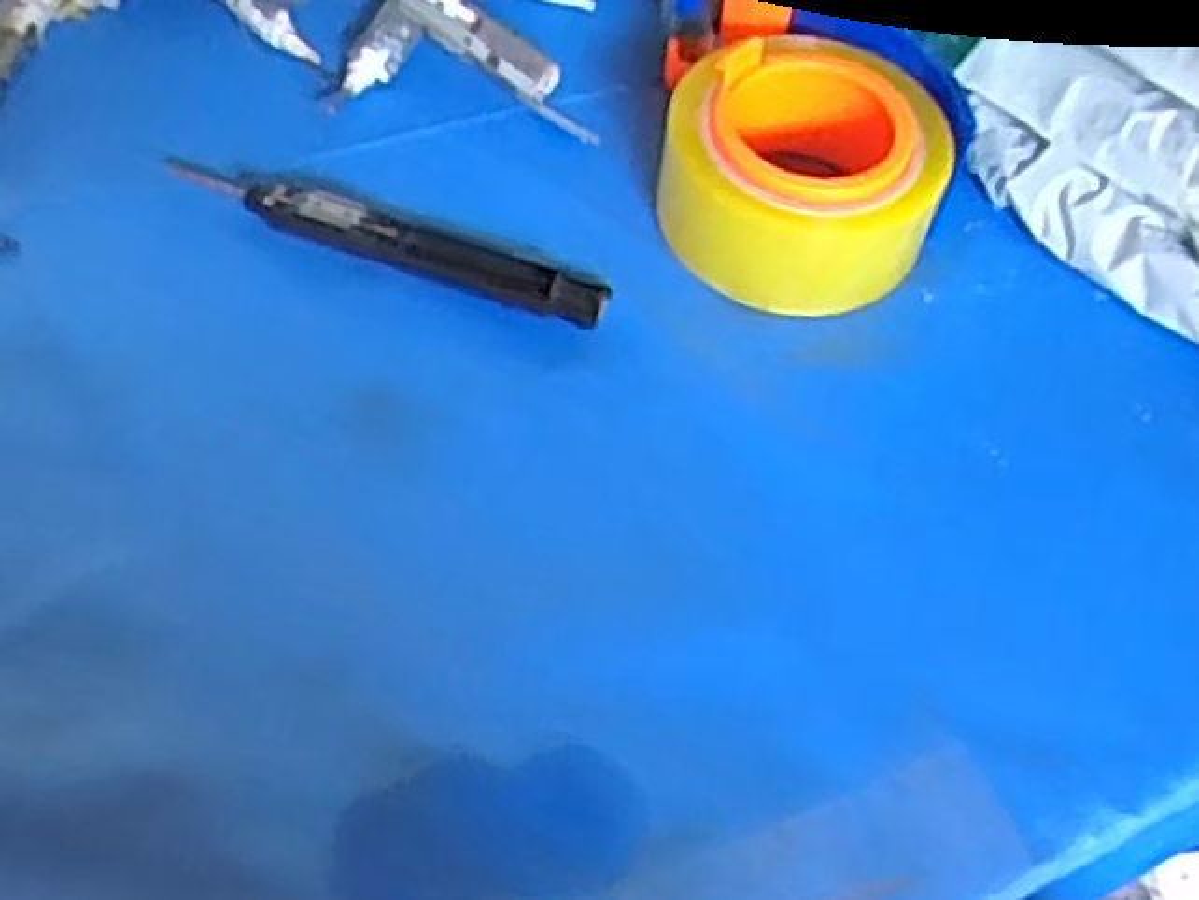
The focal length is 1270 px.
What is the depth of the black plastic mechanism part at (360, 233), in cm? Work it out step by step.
Endpoints: (164, 160), (606, 306)
Real size: about 17.2 cm
Apparent size = sqrt((606 - 164)^2 + (306 - 160)^2) = 465 px
Distance from the camera = focal length * real size / apparent size = 1270 * 17.2 / 465 = 47.0 cm
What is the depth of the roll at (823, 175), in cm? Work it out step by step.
Endpoints: (658, 168), (955, 168)
Real size: about 11.2 cm
Apparent size = 955 - 658 = 297 px
Distance from the camera = focal length * real size / apparent size = 1270 * 11.2 / 297 = 47.9 cm
